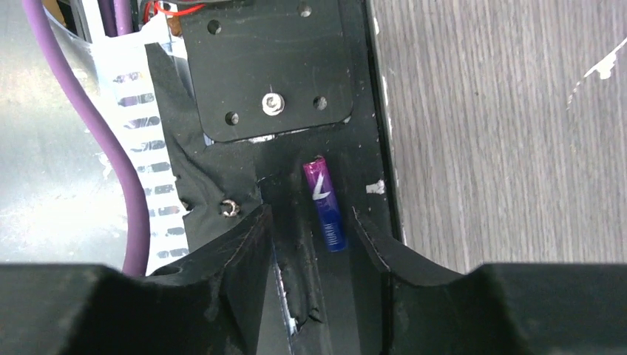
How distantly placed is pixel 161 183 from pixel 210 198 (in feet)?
0.084

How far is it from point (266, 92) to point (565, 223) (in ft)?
0.505

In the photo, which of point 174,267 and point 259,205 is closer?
point 174,267

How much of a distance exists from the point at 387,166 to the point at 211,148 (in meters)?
0.084

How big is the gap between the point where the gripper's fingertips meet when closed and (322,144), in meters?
0.034

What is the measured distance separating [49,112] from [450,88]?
7.59 inches

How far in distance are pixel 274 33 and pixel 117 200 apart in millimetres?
112

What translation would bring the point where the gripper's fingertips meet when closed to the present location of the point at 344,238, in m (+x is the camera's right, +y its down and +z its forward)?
(0.017, 0.012, 0.006)

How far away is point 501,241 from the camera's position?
0.506 ft

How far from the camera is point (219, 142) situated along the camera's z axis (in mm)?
147

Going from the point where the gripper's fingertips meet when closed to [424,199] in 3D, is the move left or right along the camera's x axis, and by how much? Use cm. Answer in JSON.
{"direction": "right", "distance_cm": 5.5}

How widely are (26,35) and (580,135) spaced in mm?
264

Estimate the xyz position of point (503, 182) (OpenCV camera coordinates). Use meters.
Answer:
(0.089, 0.002, 0.151)

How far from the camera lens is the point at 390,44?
146mm

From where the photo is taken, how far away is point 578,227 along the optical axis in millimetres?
152

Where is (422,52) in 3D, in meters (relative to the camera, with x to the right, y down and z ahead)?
(0.049, -0.058, 0.146)

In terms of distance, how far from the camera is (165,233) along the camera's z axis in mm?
159

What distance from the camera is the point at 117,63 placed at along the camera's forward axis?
0.151 meters

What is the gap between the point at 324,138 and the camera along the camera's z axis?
150 millimetres

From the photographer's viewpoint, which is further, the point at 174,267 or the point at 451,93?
the point at 451,93

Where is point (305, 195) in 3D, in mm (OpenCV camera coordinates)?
(-5, 8, 154)

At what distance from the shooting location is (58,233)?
0.530 feet

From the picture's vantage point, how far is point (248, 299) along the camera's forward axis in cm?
9.3

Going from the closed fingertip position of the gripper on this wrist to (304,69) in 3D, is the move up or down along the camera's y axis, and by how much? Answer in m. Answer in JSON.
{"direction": "up", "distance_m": 0.065}
